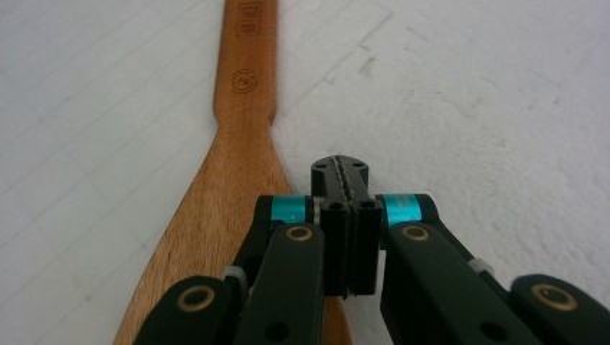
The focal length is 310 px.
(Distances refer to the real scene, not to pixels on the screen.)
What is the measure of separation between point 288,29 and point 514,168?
0.110 metres

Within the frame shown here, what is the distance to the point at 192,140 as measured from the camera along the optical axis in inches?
4.95

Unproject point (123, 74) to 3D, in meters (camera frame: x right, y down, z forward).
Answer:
(-0.083, -0.045, 0.141)

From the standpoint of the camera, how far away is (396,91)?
12.7cm

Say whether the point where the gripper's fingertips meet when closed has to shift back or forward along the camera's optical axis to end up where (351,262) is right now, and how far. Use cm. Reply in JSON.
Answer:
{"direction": "back", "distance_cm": 3.7}

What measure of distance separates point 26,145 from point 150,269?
0.082 m

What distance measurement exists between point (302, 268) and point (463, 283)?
0.028 metres

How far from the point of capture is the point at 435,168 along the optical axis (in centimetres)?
11.4

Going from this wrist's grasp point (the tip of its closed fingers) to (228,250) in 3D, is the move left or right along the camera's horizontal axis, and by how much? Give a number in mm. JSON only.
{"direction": "left", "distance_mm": 34}

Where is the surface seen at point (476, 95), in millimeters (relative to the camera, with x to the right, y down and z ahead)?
(69, -31, 124)

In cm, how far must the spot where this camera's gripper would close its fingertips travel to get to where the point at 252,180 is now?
2.8

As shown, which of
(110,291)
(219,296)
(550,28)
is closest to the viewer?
(219,296)

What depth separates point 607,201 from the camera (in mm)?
106

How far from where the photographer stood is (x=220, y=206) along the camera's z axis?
0.111 m

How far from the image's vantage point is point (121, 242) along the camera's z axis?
0.369 feet

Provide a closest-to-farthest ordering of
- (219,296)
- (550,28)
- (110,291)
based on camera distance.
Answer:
(219,296), (110,291), (550,28)

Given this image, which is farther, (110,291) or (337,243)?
(110,291)

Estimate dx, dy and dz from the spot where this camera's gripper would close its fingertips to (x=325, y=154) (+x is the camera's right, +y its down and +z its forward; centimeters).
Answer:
(-0.1, -1.3, 0.7)

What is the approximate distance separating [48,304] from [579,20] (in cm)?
23.6

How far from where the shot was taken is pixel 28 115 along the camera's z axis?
0.136 meters

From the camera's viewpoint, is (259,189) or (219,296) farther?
(259,189)

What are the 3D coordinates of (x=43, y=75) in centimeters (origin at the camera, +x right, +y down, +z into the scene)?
(-12.1, -4.5, 14.4)

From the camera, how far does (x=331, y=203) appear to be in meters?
0.075

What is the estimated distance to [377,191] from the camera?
0.112 meters

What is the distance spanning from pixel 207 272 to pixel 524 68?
14.5 centimetres

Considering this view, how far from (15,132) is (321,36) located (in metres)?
0.139

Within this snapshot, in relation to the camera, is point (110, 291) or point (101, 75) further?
point (101, 75)
